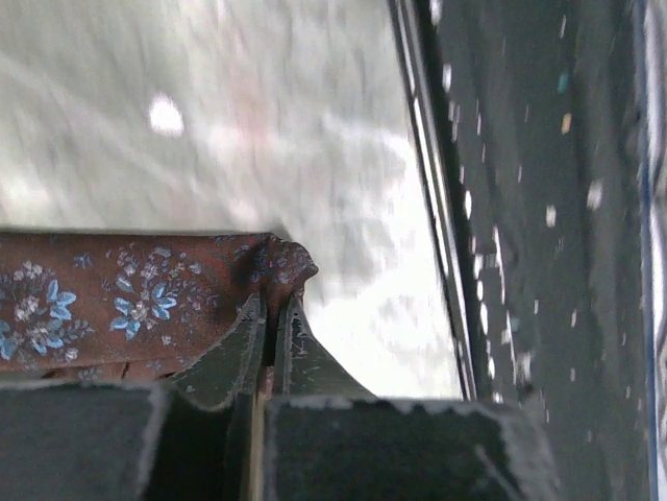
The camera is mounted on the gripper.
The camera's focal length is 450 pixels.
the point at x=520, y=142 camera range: 5.9 inches.
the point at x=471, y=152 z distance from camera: 5.9 inches.
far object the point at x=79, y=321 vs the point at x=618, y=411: The point at x=618, y=411.
